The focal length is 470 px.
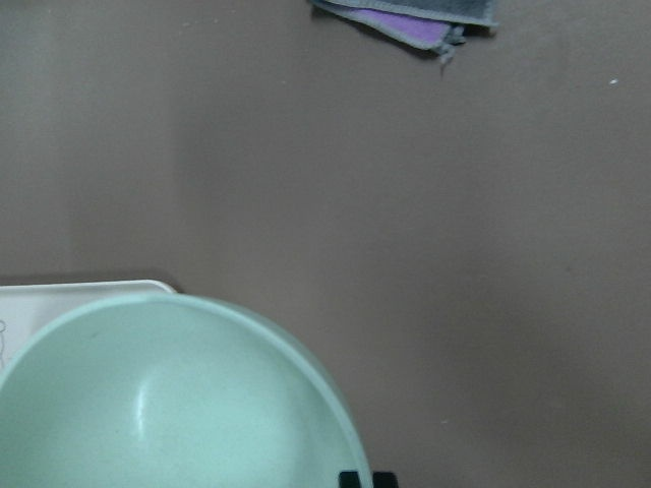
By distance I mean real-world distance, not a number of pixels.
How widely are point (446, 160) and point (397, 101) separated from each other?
5.5 cm

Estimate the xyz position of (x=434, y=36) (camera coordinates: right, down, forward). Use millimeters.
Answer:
(74, -141, 321)

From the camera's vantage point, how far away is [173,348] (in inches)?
8.16

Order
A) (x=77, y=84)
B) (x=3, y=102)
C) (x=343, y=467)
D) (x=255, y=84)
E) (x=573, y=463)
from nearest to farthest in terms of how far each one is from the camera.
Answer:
1. (x=343, y=467)
2. (x=573, y=463)
3. (x=255, y=84)
4. (x=77, y=84)
5. (x=3, y=102)

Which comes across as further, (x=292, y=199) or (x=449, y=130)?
(x=292, y=199)

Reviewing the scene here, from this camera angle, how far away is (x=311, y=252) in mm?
363

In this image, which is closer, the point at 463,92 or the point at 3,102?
the point at 463,92

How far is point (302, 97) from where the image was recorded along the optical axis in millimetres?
358

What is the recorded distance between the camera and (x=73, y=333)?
0.646ft

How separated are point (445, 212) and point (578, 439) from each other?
176 mm

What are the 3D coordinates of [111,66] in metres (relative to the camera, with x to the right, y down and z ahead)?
(-0.187, -0.153, 0.409)

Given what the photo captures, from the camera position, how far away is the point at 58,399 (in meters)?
0.20

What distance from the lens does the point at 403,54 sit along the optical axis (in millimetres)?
334

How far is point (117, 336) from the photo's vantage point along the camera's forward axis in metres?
0.20

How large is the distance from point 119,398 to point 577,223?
28.5cm

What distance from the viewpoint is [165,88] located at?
394 millimetres

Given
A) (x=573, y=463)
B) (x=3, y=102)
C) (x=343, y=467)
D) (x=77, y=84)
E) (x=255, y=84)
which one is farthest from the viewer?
(x=3, y=102)

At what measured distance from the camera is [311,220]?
0.36 meters

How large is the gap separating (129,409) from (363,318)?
0.19 m

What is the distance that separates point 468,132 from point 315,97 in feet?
0.38

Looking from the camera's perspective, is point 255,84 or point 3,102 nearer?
point 255,84

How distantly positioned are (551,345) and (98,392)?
274mm

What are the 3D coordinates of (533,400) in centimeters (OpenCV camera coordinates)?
(14.1, 10.8, 32.1)
